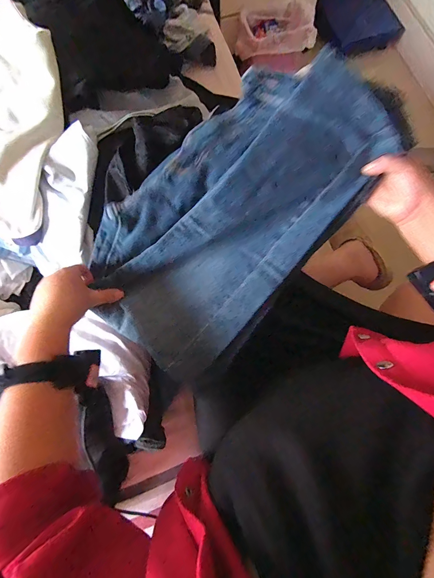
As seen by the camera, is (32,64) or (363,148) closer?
(363,148)

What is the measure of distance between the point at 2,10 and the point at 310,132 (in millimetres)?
504

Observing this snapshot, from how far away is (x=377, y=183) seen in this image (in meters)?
0.373

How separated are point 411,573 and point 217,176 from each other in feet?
1.280

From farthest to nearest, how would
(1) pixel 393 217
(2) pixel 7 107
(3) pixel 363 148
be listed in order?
(2) pixel 7 107 > (1) pixel 393 217 > (3) pixel 363 148

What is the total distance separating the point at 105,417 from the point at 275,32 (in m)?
1.515

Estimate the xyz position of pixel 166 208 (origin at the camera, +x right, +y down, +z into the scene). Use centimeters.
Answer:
(-7.2, -11.4, 40.0)

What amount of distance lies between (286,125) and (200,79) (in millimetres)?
576

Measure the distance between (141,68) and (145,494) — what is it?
0.791 m

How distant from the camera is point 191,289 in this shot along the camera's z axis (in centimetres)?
40.0

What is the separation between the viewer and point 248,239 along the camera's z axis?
40.5 centimetres

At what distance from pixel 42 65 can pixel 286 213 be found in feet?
1.381

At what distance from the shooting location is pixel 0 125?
423 millimetres

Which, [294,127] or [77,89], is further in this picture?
[77,89]

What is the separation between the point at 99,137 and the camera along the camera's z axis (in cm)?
45.6

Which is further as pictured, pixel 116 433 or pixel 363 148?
pixel 116 433

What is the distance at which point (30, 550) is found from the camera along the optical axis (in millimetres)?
201

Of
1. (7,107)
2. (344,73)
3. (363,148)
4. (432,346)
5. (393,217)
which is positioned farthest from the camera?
(7,107)

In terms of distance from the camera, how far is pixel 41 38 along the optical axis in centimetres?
41.6

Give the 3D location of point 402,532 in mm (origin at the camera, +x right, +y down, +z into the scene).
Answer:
(108, 141, 164)

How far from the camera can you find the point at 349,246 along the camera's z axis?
2.235 ft

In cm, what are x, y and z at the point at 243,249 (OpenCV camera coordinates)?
(3.8, -5.6, 40.3)

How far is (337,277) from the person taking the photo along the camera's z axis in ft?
2.306
